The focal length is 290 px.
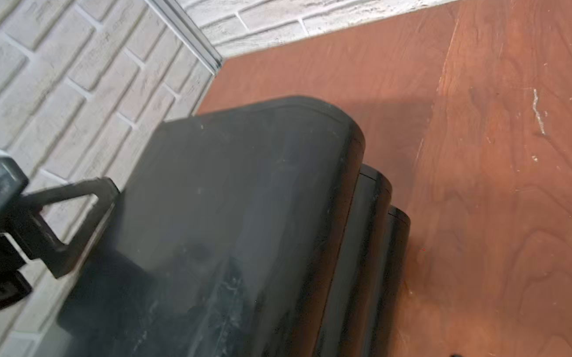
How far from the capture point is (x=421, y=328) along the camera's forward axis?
0.746 ft

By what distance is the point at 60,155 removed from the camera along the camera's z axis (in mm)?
574

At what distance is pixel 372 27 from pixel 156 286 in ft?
1.504

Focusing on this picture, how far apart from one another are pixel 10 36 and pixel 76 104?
11.6 cm

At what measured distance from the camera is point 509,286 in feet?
0.684

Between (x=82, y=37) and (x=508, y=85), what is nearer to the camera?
(x=508, y=85)

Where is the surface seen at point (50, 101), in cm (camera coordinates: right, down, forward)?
(-40.1, -12.0, 56.0)

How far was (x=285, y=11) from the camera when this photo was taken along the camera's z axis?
1.822ft

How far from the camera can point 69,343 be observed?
0.180 meters

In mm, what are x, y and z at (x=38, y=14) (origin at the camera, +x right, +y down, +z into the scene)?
(-400, -245, 544)

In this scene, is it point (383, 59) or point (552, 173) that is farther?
point (383, 59)

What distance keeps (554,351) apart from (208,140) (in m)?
0.269

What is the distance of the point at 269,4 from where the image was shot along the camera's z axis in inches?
21.95

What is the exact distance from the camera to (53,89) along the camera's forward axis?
0.562 m

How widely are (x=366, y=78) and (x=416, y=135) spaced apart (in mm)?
131

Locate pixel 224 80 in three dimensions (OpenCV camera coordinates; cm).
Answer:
(-12.6, -18.8, 65.7)

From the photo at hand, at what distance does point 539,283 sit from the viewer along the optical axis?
19.9 centimetres

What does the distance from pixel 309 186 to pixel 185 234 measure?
7.5cm

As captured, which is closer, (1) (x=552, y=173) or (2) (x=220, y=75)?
(1) (x=552, y=173)

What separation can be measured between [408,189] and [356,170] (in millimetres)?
176

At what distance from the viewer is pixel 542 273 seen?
201 mm

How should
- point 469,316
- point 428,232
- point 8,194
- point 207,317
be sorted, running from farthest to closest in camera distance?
point 428,232 → point 469,316 → point 8,194 → point 207,317

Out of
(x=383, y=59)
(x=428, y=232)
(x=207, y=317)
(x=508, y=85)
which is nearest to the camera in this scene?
(x=207, y=317)
